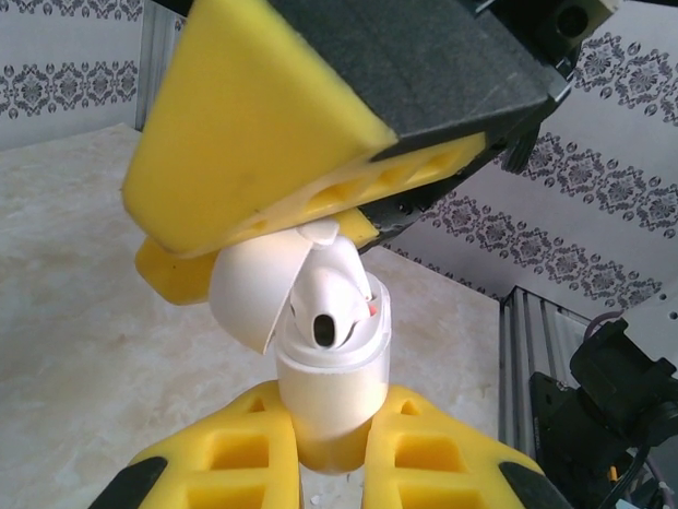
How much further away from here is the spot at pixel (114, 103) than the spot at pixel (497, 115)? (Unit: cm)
65.8 cm
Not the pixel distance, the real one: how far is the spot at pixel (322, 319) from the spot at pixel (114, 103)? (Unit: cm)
80.5 cm
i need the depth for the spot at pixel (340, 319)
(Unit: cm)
7.1 cm
